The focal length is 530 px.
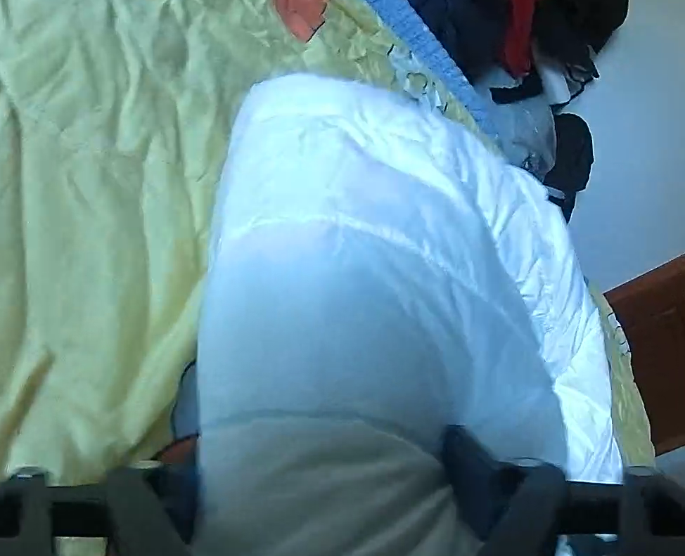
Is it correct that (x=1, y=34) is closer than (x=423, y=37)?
Yes

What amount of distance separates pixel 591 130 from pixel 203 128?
2032 millimetres

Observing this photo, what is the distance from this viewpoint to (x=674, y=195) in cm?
183.0

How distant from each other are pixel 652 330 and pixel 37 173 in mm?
2461

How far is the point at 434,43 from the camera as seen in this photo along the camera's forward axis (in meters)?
0.662

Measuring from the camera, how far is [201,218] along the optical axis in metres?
0.207

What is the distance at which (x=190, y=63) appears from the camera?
245mm

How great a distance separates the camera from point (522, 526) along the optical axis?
2.89 inches

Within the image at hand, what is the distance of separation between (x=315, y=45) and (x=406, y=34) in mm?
331

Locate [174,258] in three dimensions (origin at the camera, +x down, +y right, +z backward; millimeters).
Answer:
(-8, -62, -188)

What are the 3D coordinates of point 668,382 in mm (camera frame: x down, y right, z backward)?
(469, 1550, -2119)

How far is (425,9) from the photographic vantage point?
1.280 metres

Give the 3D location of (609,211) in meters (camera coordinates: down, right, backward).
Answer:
(-0.290, 1.104, -1.977)

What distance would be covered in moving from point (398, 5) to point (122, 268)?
62.5cm

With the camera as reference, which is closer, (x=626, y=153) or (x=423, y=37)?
(x=423, y=37)

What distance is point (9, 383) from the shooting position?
121mm

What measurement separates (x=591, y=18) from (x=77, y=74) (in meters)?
1.753

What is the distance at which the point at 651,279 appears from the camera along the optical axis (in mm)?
2016

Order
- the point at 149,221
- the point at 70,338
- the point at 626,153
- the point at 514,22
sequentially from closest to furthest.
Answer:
the point at 70,338 < the point at 149,221 < the point at 514,22 < the point at 626,153

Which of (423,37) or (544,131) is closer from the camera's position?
(423,37)

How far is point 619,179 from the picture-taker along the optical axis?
1910 mm

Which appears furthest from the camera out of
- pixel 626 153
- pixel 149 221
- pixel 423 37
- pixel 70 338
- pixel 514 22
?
pixel 626 153

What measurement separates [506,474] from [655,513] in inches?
1.30
